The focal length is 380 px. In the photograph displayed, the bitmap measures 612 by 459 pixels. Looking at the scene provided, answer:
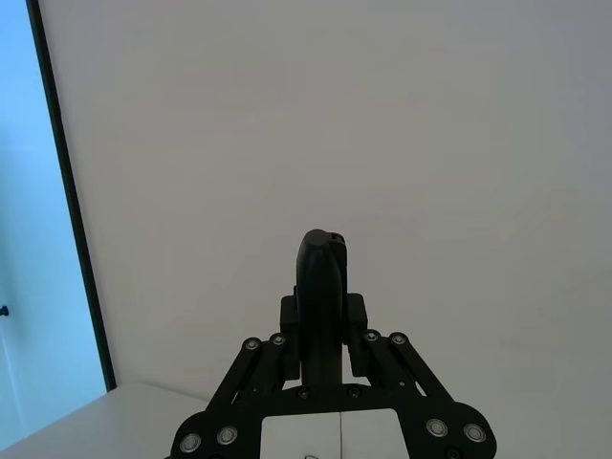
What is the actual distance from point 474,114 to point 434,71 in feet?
0.202

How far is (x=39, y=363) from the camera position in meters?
1.011

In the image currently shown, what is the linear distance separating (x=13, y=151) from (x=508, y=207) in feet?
3.208

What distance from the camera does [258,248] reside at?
0.557 meters

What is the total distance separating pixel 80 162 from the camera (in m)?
0.724

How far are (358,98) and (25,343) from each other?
44.34 inches

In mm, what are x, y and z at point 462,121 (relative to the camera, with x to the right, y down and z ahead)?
(160, -112, 388)

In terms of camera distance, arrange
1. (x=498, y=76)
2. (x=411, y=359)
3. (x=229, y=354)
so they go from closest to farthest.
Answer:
(x=411, y=359), (x=498, y=76), (x=229, y=354)

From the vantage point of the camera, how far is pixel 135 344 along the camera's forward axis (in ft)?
2.563

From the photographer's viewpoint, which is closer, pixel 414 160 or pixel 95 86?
pixel 414 160

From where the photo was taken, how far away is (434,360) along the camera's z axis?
0.454 metres

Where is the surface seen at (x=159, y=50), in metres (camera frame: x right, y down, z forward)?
(-0.225, -0.272, 0.564)

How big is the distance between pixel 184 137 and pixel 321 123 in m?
0.239

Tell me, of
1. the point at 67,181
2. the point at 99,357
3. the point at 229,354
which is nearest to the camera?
the point at 229,354

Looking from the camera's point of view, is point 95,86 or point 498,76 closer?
point 498,76

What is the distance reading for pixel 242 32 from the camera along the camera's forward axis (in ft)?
1.607

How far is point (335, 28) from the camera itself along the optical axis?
1.410ft

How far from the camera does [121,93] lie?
2.041 feet

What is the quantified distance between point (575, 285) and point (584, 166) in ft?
0.377

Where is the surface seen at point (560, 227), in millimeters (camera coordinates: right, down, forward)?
(246, -3, 362)

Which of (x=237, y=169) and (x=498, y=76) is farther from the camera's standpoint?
(x=237, y=169)

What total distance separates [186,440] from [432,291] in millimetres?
384

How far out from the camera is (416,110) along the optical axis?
0.407 meters
